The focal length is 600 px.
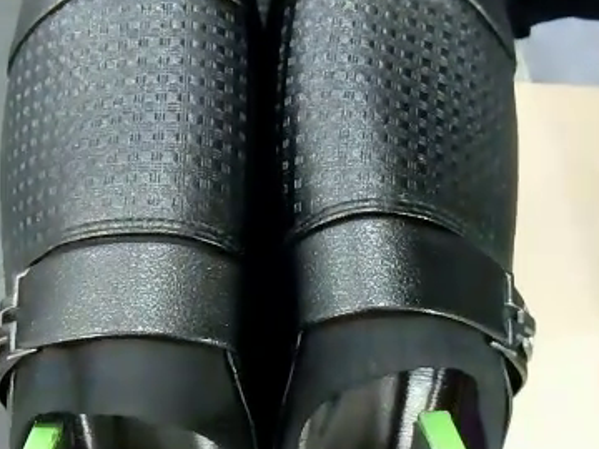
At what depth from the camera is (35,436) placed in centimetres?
12.3

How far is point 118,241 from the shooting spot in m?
0.132

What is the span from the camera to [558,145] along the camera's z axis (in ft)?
1.107

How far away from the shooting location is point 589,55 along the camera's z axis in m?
1.327

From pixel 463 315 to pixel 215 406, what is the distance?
60 mm

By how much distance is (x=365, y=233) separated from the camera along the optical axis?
139mm

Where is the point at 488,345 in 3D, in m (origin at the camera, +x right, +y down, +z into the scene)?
(0.046, 0.028, 0.138)

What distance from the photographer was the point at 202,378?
0.127 m

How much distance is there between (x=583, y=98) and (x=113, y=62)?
0.304 meters

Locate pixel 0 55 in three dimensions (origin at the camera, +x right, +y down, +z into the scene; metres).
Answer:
(-0.107, -0.063, 0.195)

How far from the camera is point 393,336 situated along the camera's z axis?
13.1cm

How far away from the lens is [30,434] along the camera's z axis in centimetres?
12.5

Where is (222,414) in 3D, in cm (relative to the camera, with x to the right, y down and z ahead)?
(-1.7, 4.2, 12.8)

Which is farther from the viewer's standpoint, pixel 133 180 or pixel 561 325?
pixel 561 325

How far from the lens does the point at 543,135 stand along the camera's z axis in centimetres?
33.7

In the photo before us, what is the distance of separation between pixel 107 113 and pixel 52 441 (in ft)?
0.258

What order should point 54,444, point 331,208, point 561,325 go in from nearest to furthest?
point 54,444 < point 331,208 < point 561,325

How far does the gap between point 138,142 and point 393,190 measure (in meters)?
0.061

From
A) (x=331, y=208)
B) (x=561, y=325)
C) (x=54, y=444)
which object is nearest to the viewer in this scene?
(x=54, y=444)

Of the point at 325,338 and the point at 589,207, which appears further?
the point at 589,207

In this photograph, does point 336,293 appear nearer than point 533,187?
Yes

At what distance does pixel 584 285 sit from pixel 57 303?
0.996 ft

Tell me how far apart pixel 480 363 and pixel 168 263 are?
76 millimetres
